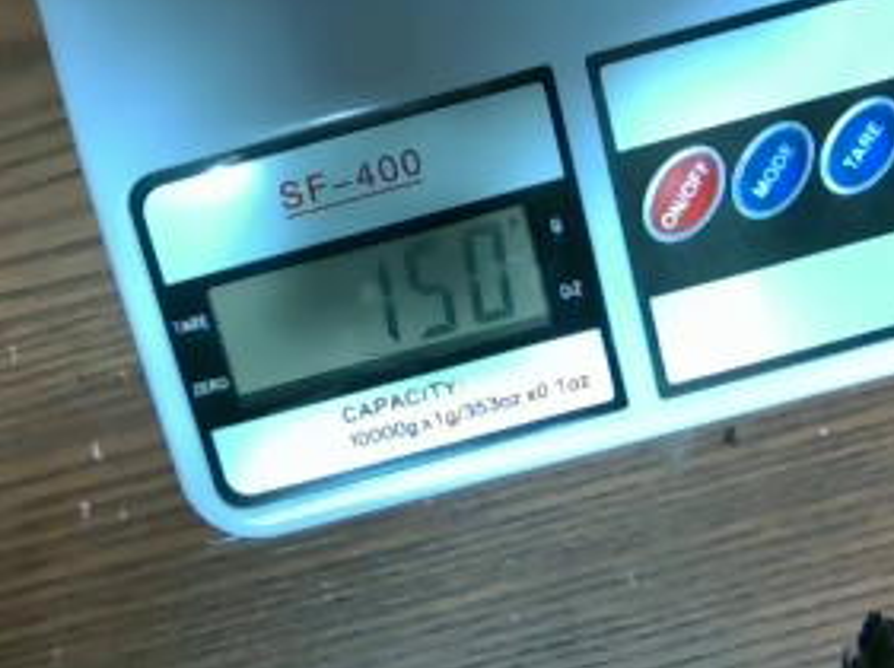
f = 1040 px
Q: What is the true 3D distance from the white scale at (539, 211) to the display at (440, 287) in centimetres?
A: 2.0 centimeters
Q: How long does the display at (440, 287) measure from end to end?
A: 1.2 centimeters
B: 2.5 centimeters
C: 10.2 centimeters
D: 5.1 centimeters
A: D
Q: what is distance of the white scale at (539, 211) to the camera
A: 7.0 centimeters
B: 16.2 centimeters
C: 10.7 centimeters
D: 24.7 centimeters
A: B
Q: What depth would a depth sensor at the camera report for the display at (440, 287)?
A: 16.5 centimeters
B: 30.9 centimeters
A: A
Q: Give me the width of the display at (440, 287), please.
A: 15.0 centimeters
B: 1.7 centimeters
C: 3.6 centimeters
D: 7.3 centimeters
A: B
